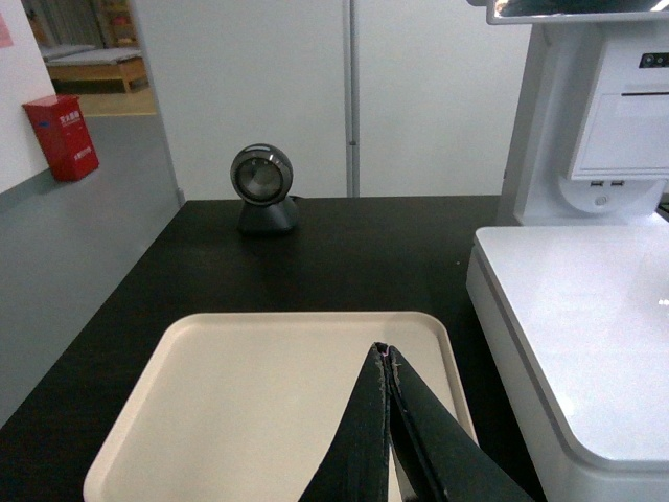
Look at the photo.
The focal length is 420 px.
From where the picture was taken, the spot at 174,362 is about 44 centimetres away.
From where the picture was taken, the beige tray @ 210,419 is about 38 centimetres away.
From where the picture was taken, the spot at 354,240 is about 64 centimetres away.
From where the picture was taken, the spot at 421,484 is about 7 centimetres away.
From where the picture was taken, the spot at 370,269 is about 57 centimetres away.
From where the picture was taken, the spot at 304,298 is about 52 centimetres away.
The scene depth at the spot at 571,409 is 27 centimetres.
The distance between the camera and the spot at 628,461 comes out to 24 centimetres.
